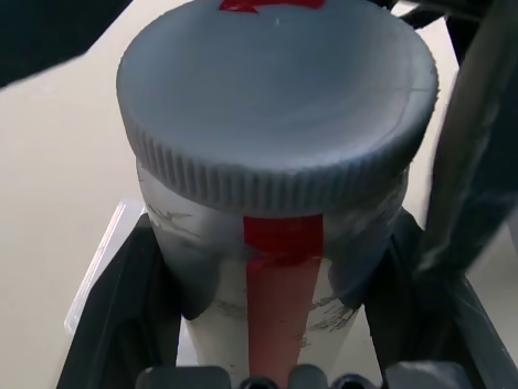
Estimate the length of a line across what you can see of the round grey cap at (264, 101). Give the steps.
Physical size ≈ 4.9 cm
Edge pixels: (118, 101), (434, 101)
Apparent size = 434 − 118 = 316 px
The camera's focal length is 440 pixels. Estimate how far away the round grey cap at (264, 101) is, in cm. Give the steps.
Distance from the camera = focal length × physical size ÷ apparent size = 440 × 4.9 ÷ 316 = 6.8 cm
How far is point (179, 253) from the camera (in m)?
0.08
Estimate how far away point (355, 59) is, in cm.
7.2
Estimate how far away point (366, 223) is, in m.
0.07
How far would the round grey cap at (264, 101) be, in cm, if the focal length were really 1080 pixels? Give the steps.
Distance from the camera = focal length × physical size ÷ apparent size = 1080 × 4.9 ÷ 316 = 16.7 cm
